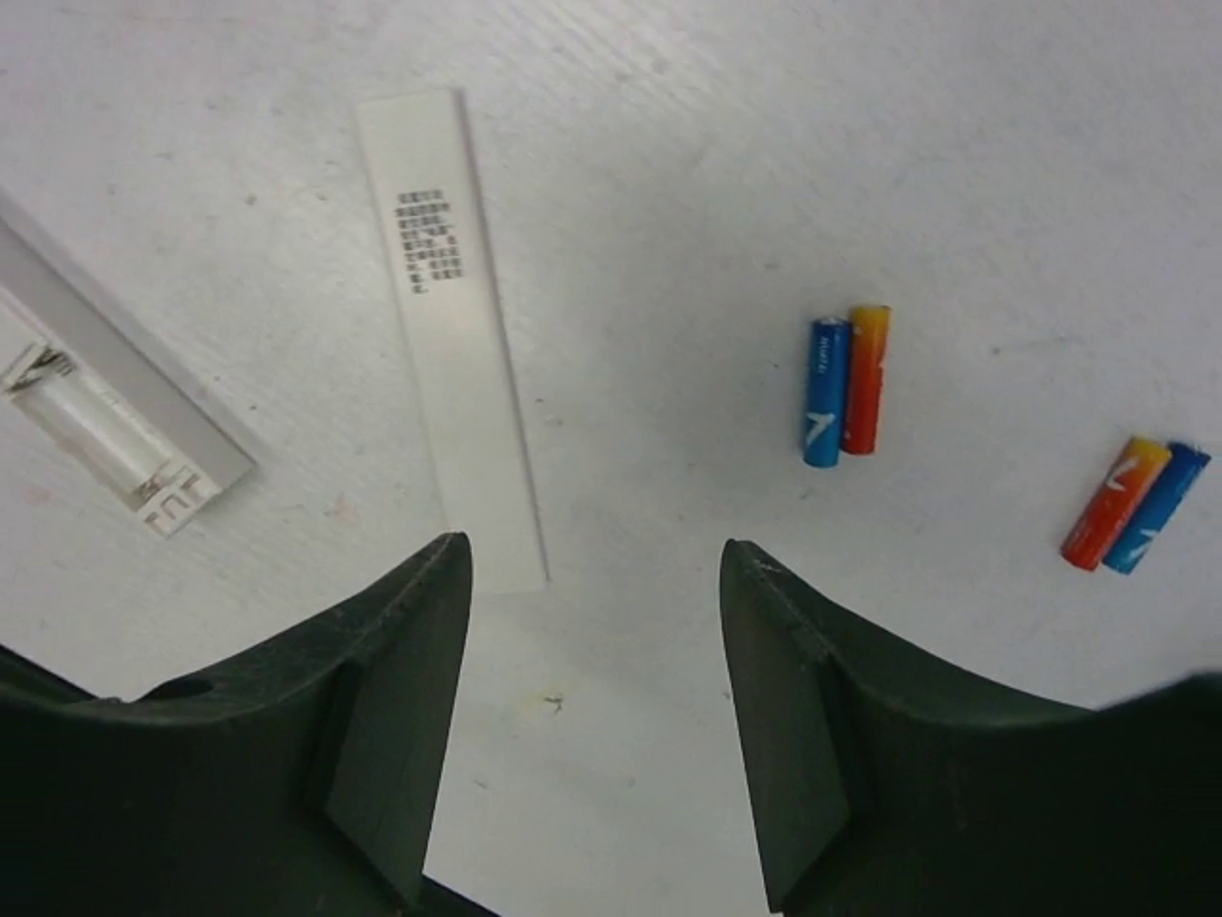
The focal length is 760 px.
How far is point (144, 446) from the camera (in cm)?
22.8
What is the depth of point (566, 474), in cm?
23.5
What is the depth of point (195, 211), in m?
0.208
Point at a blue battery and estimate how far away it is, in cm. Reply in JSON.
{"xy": [1165, 497], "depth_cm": 21.9}
